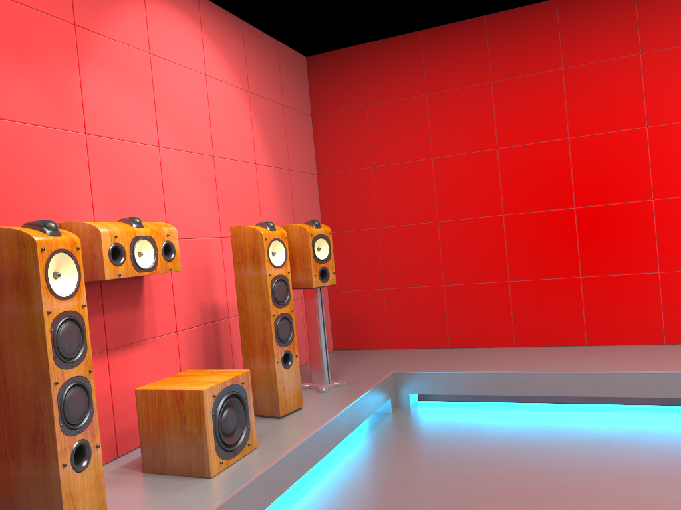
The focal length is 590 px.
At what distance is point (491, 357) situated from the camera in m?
4.15

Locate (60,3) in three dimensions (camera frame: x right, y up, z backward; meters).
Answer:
(-1.25, 1.12, -2.63)

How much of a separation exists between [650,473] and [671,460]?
20cm

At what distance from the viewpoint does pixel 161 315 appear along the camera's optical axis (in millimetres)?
3071

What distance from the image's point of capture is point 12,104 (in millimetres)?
2363

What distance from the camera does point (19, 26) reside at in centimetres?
242

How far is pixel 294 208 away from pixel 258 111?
0.80m

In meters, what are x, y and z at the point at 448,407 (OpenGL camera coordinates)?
(0.72, -1.01, -3.90)

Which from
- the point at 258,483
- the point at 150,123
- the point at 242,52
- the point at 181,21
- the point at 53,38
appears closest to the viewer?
the point at 258,483

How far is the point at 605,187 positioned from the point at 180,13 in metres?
3.03

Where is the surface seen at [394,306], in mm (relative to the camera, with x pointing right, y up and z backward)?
(440, -419, -4790)

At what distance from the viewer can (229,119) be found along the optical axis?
381 cm

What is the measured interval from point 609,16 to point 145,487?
4.08 meters

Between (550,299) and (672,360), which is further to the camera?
(550,299)

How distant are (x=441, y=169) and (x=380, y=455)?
2332mm

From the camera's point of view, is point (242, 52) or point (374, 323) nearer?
point (242, 52)

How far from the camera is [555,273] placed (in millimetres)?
4299

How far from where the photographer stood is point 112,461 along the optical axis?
8.79 ft

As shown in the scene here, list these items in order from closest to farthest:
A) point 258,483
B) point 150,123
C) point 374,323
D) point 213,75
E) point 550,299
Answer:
point 258,483
point 150,123
point 213,75
point 550,299
point 374,323

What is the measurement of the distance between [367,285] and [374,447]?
1.80 m

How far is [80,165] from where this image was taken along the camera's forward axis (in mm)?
2655

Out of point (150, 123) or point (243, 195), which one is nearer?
point (150, 123)

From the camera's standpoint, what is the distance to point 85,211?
2.66 meters
